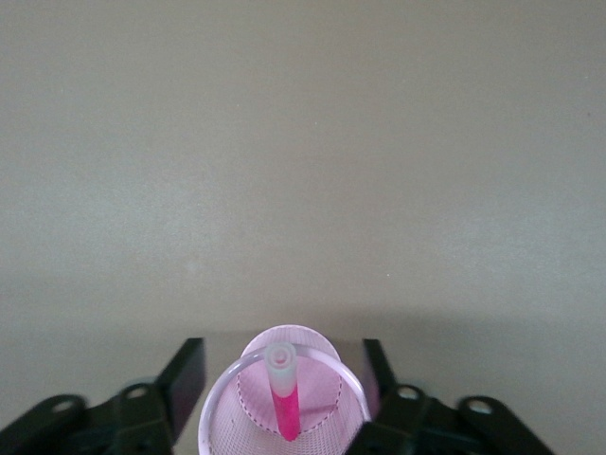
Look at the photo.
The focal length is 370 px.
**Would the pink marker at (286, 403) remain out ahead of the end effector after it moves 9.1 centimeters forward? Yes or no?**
no

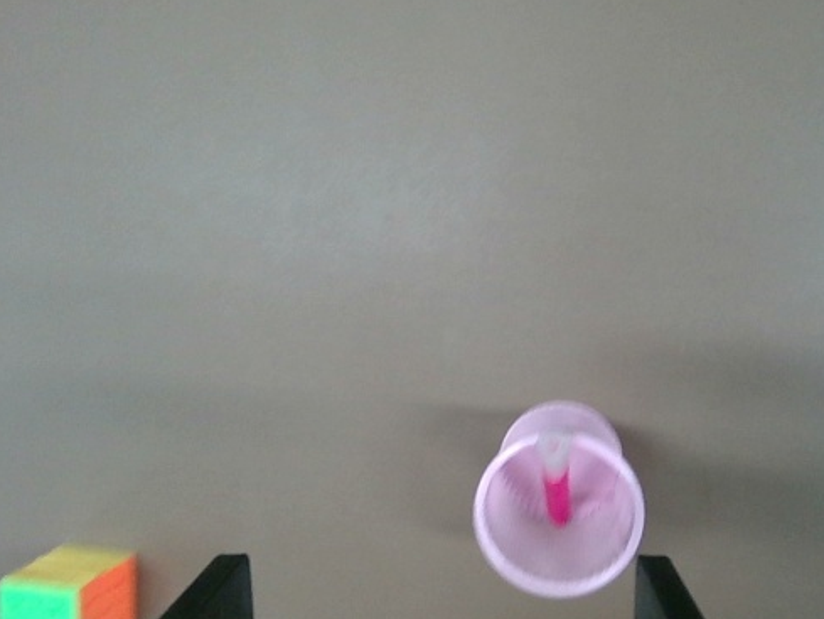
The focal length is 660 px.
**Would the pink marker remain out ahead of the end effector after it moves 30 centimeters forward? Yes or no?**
no

